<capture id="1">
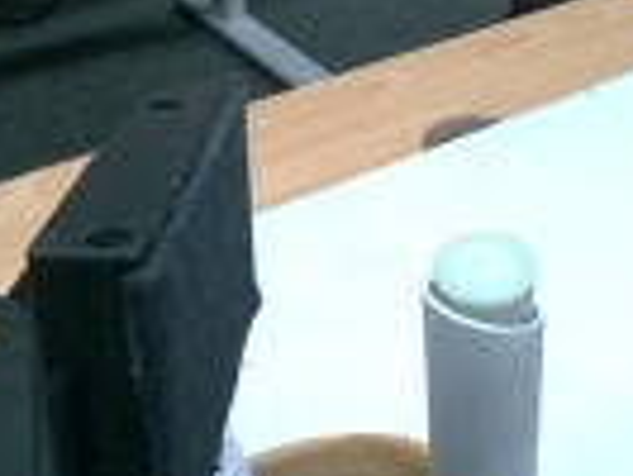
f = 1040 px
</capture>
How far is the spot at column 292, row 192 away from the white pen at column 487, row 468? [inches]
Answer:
11.9 inches
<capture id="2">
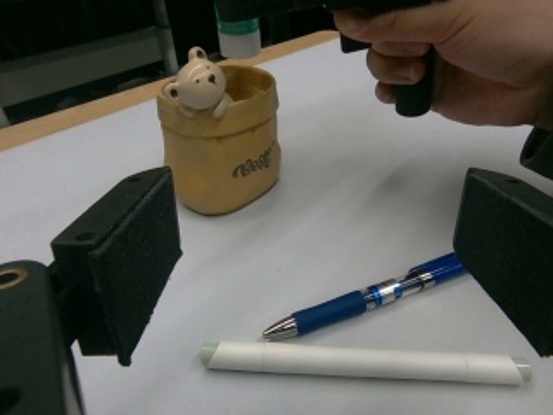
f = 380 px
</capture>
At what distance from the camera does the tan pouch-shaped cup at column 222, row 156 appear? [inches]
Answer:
9.3 inches
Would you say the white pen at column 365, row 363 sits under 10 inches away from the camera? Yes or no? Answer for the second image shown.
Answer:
yes
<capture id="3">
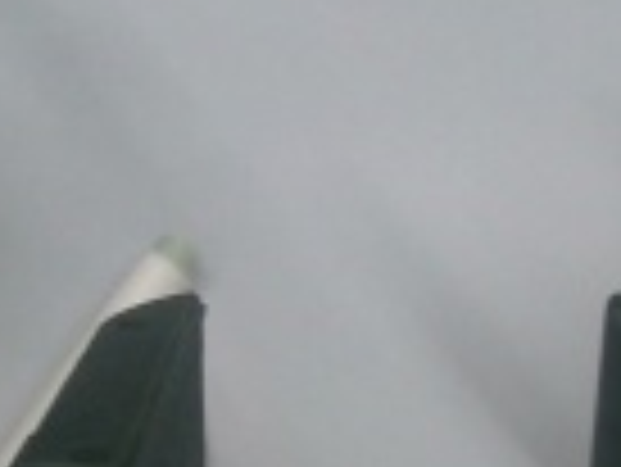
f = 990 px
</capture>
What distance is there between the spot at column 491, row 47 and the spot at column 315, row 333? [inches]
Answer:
4.7 inches
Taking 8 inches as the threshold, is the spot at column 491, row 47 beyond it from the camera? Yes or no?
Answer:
yes
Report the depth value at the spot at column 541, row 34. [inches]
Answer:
11.6 inches
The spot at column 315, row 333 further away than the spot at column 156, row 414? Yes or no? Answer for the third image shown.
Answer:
yes
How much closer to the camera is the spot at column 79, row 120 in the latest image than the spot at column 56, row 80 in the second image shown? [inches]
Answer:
51.6 inches
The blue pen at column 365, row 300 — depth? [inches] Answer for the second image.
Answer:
7.6 inches
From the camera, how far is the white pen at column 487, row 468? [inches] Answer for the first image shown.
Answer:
4.5 inches
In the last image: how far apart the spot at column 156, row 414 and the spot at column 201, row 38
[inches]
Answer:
8.5 inches
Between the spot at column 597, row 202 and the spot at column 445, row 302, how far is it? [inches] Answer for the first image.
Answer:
11.4 inches
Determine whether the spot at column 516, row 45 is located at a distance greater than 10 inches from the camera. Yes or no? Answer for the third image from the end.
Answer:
yes
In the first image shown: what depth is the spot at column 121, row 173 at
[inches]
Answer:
3.7 inches
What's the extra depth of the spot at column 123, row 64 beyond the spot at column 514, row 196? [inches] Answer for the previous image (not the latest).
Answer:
64.4 inches
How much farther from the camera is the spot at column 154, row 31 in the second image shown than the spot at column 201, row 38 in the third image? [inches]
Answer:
57.1 inches
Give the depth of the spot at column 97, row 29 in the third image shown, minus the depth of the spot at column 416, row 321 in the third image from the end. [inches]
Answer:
-1.9 inches
